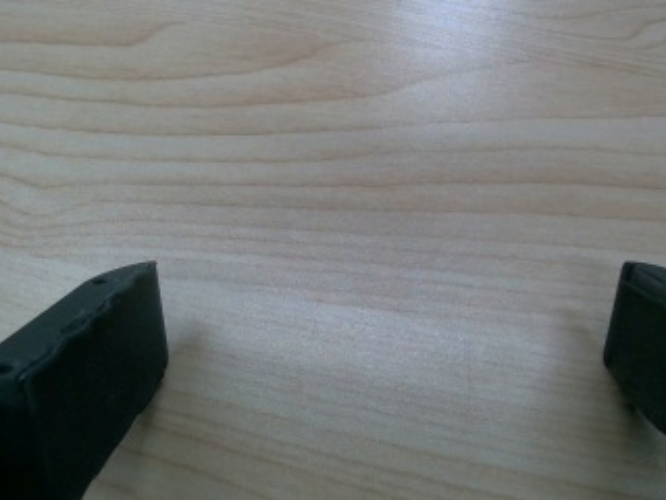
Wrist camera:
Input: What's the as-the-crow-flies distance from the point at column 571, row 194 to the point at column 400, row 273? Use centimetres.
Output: 4.9cm
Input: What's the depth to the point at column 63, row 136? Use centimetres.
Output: 12.6cm
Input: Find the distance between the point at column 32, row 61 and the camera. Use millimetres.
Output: 140mm
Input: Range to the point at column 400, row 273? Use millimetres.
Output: 104mm
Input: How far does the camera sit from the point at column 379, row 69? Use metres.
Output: 0.134m
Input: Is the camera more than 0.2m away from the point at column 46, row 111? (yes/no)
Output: no
